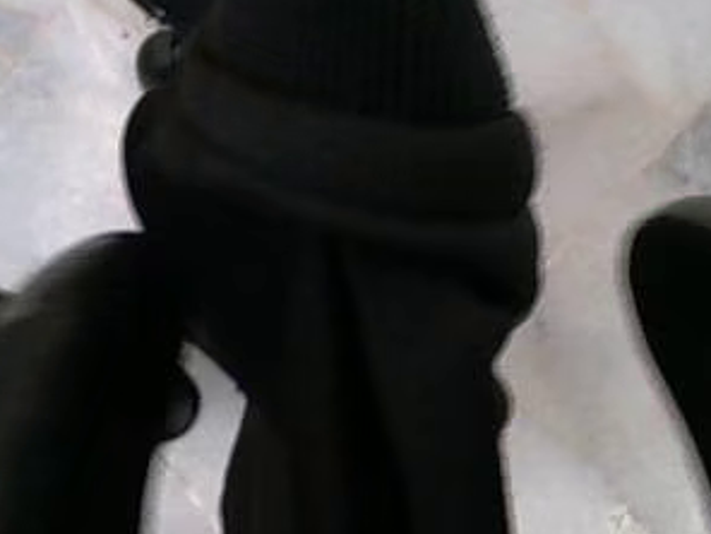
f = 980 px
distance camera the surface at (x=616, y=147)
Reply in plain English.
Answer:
The camera is separated from the surface at (x=616, y=147) by 81.2 cm.
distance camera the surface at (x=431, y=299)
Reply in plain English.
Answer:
The camera is separated from the surface at (x=431, y=299) by 8.1 cm.
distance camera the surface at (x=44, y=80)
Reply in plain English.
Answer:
The camera is separated from the surface at (x=44, y=80) by 79.7 cm.
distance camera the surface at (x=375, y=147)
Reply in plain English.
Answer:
The camera is separated from the surface at (x=375, y=147) by 7.7 cm.
